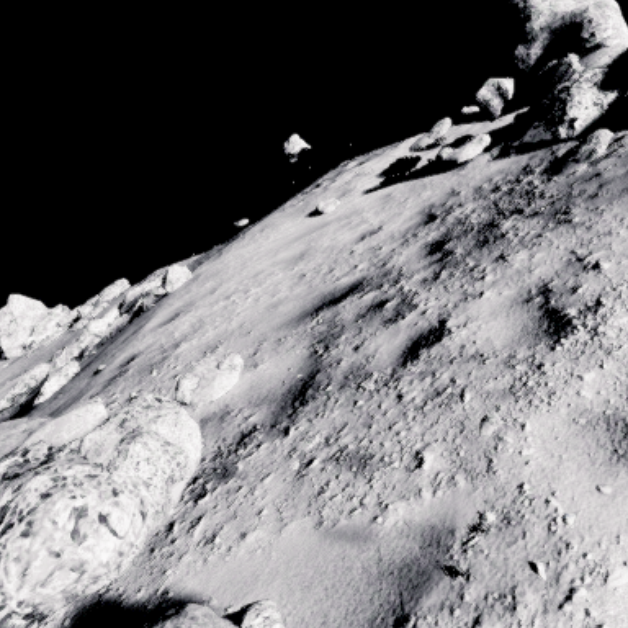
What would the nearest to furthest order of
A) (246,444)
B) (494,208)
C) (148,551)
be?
(148,551)
(246,444)
(494,208)

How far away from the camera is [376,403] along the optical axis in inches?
148

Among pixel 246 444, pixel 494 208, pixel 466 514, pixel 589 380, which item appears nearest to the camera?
pixel 466 514

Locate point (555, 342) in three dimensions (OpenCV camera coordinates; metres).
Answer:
(1.61, 0.20, 3.38)

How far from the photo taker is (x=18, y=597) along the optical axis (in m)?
2.48

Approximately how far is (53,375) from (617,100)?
9.80 meters

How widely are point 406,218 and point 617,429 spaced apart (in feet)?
19.9

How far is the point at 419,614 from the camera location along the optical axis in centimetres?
206

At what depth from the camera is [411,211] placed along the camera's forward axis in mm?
8390

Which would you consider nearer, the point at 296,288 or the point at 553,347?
the point at 553,347

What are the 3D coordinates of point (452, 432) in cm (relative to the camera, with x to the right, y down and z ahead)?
(83, 71, 303)

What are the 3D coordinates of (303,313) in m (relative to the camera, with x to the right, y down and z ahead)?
(-0.11, 0.01, 6.04)

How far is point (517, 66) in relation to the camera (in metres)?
12.9

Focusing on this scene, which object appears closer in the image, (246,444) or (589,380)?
(589,380)

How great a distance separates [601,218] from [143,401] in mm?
4431

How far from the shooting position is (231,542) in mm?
3128

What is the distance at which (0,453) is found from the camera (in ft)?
12.4

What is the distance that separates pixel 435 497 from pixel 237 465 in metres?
1.80

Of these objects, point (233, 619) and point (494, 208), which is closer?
point (233, 619)

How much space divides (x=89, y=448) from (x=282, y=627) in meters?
1.80

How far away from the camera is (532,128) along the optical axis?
28.0ft

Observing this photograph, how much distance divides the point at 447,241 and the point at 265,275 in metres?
3.03

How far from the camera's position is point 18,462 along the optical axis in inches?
135
